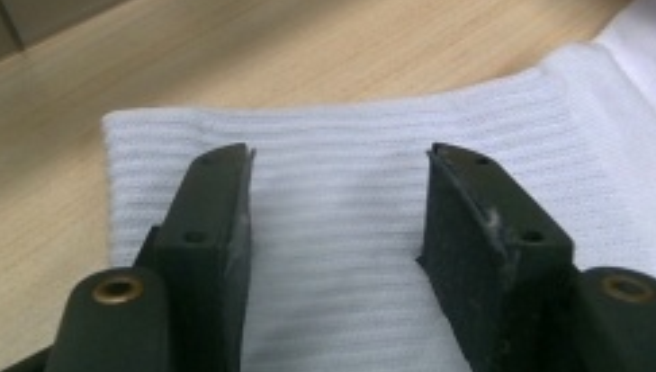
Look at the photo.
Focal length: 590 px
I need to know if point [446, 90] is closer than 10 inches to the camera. yep
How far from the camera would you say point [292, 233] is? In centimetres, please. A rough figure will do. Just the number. 10
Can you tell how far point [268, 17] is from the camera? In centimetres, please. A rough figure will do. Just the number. 14
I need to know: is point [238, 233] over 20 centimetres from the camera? nope
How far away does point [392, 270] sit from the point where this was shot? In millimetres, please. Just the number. 97
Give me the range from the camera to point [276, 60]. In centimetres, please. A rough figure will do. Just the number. 14
